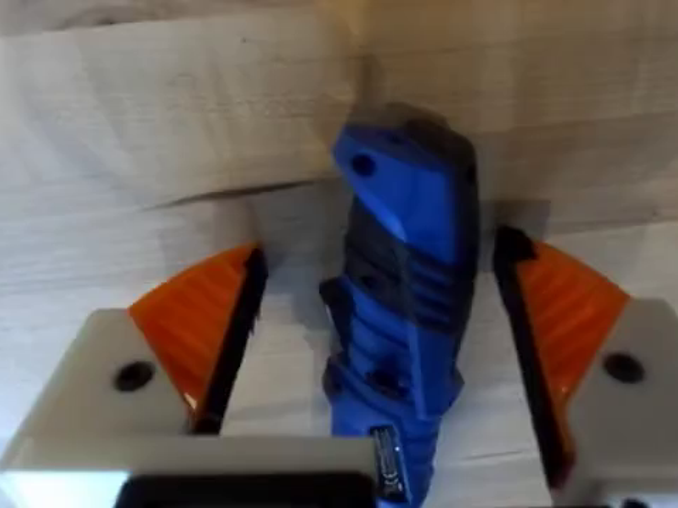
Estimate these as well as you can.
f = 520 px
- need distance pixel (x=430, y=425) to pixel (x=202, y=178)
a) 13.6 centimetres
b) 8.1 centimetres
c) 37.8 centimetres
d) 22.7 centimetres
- a) 13.6 centimetres
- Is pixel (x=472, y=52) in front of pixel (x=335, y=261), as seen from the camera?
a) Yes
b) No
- a) Yes
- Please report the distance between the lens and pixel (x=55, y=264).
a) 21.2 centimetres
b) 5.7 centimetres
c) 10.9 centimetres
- a) 21.2 centimetres
